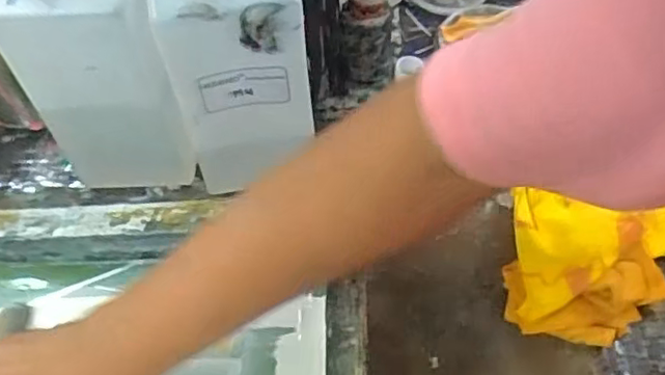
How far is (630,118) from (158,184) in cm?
37.7

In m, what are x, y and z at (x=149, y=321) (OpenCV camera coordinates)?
(-0.100, 0.072, 0.355)

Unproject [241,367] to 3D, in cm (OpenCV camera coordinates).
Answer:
(-6.2, 12.1, 44.4)

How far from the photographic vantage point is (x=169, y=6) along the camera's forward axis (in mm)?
369

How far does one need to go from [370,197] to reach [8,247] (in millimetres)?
293

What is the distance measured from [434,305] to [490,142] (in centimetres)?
31.2

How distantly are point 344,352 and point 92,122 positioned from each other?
248mm

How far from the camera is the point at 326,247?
0.353 m

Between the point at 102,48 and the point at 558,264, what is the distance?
34.2 centimetres

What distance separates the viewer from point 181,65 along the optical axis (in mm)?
409

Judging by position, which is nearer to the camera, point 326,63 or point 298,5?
point 298,5

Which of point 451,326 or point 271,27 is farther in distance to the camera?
point 451,326

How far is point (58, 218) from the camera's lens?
1.549 feet

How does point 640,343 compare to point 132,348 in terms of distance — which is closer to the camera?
point 132,348

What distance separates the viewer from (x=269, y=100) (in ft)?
1.465

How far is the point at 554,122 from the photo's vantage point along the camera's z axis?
0.295 meters

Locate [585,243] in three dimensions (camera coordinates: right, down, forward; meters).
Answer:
(0.174, 0.037, 0.445)

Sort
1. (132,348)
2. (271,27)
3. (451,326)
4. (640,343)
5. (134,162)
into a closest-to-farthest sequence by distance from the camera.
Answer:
(132,348) < (271,27) < (640,343) < (134,162) < (451,326)

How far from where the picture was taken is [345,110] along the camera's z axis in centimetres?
56.4

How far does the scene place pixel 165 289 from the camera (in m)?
0.354

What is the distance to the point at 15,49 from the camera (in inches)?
16.05

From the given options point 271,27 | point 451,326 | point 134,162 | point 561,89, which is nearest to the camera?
point 561,89

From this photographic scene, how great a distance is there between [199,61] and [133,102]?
74 millimetres
